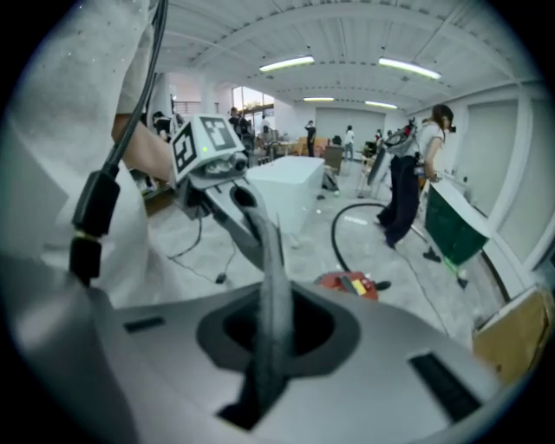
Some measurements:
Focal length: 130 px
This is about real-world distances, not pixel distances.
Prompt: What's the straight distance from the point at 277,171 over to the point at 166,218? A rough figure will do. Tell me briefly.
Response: They're about 6 feet apart.

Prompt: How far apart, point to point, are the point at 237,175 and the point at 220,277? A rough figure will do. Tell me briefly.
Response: Roughly 3 feet in a straight line.

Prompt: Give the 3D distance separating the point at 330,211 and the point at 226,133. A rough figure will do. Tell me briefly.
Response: ~6 feet

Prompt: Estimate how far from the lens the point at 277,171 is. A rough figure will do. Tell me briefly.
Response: Roughly 4 feet.

